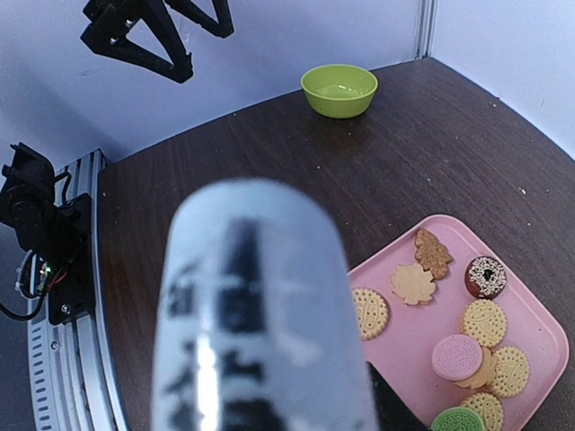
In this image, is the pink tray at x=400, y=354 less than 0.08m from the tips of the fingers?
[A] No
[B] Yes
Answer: [A] No
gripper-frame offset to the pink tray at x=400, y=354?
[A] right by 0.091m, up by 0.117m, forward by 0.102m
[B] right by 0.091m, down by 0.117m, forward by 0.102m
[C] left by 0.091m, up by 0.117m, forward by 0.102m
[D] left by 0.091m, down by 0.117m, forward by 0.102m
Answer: [B] right by 0.091m, down by 0.117m, forward by 0.102m
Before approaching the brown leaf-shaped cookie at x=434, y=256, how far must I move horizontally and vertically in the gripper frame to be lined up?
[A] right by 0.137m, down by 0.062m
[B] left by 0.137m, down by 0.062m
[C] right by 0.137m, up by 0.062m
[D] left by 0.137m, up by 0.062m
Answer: [A] right by 0.137m, down by 0.062m
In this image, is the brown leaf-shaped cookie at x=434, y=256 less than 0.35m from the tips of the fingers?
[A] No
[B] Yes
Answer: [B] Yes
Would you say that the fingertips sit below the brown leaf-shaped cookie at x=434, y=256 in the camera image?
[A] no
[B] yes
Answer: [B] yes
